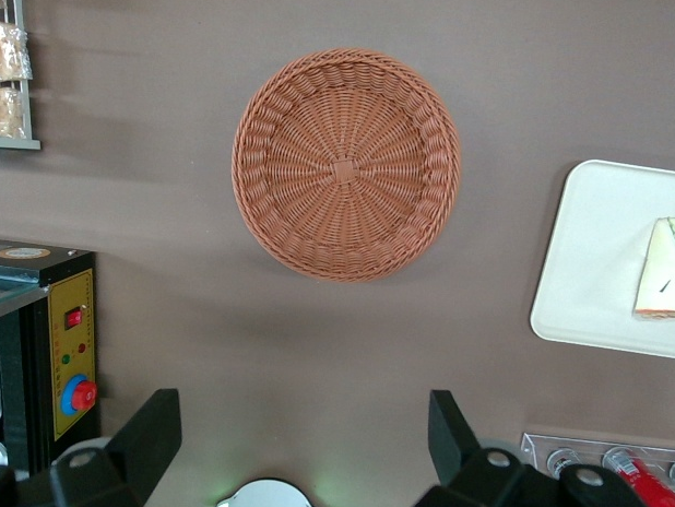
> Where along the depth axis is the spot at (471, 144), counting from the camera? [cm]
58.5 centimeters.
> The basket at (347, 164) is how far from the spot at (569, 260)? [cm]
35.0 centimeters.
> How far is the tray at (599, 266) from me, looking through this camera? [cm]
61.1 centimeters.
